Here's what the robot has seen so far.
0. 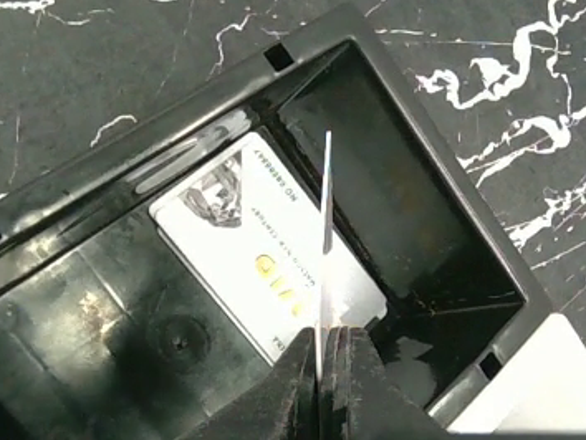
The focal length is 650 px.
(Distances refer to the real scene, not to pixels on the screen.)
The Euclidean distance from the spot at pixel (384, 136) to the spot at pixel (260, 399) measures 5.2 inches.
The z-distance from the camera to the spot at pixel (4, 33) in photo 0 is 9.4 inches.
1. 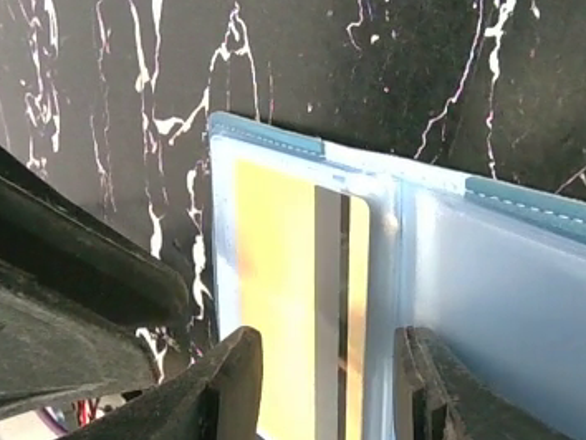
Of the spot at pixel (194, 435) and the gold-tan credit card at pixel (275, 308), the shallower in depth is the spot at pixel (194, 435).
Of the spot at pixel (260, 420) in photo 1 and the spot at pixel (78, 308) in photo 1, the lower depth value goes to the spot at pixel (78, 308) in photo 1.
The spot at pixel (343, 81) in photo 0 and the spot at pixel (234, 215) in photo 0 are 2.7 inches apart.
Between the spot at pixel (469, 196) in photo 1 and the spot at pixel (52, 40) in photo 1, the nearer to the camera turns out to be the spot at pixel (469, 196) in photo 1.
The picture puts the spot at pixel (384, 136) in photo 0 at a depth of 8.3 inches.
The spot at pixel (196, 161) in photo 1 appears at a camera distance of 8.8 inches.
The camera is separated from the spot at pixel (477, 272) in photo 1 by 4.9 inches.
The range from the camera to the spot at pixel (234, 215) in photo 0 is 9.9 inches.
